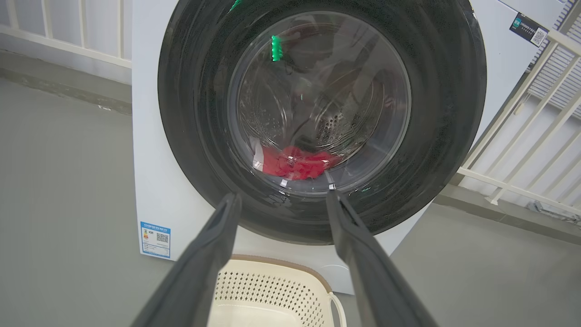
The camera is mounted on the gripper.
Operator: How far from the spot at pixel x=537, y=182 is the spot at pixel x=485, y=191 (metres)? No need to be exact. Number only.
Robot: 0.24
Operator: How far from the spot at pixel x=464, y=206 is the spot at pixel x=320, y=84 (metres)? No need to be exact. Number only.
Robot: 1.15
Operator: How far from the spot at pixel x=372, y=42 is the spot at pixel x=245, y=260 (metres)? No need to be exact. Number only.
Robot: 0.45
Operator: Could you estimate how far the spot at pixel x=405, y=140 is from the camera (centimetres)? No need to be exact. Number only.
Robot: 35
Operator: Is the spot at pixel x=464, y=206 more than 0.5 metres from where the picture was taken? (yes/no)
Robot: Yes
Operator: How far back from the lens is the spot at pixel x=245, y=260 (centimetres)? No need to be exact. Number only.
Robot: 46
